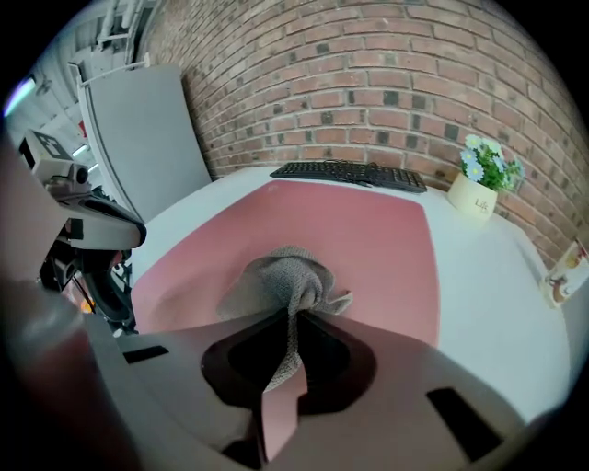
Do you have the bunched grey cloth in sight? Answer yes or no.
Yes.
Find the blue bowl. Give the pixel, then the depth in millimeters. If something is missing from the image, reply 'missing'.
missing
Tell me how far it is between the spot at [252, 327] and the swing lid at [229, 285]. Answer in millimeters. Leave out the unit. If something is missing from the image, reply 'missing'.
missing
